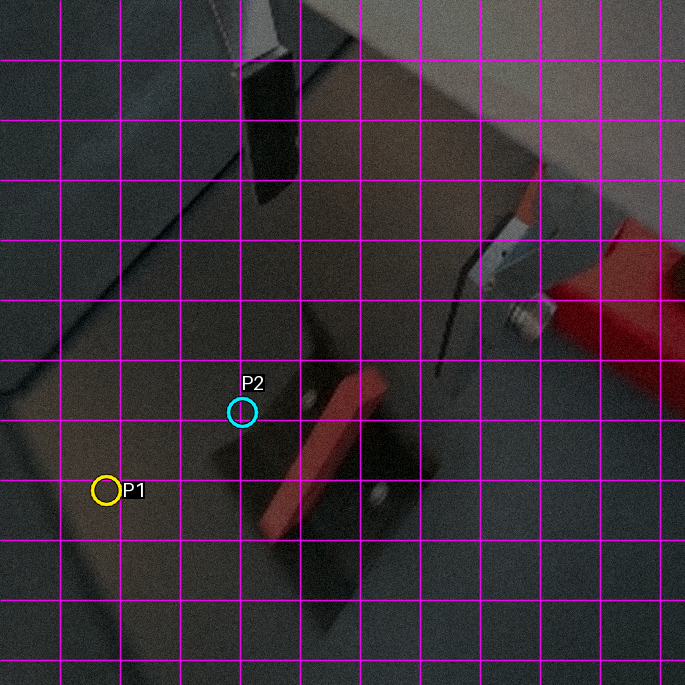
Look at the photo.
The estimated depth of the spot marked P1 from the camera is 33.4 centimetres.
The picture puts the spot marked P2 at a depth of 34.2 centimetres.
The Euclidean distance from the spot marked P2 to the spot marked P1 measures 12.0 centimetres.
